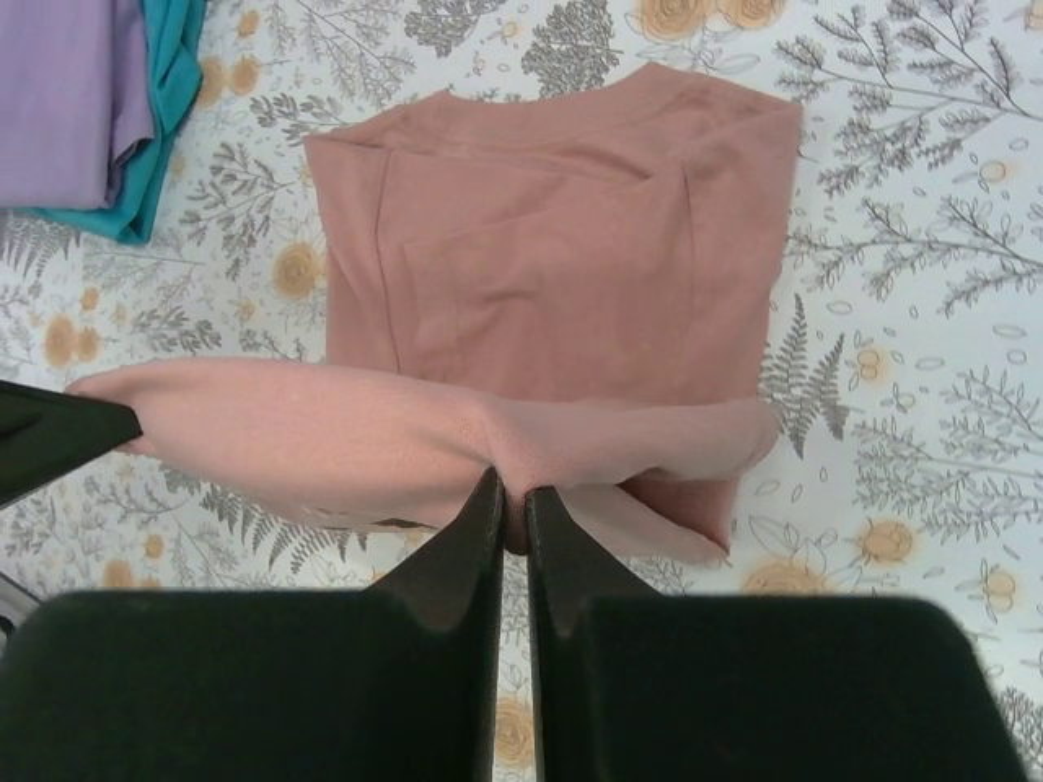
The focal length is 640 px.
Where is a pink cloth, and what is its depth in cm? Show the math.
Position in the image: (367, 447)
Edge pixels: (413, 520), (425, 384)
Apparent span = sqrt((425 - 413)**2 + (520 - 384)**2) = 137 px
Actual span ~ 3.9 cm
Distance = focal length * actual span / apparent span = 640 * 3.9 / 137 = 18.2 cm
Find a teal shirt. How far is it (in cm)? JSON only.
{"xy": [160, 31], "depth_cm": 46.7}
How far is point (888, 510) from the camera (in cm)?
28.8
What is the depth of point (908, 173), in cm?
28.8
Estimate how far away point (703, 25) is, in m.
0.328
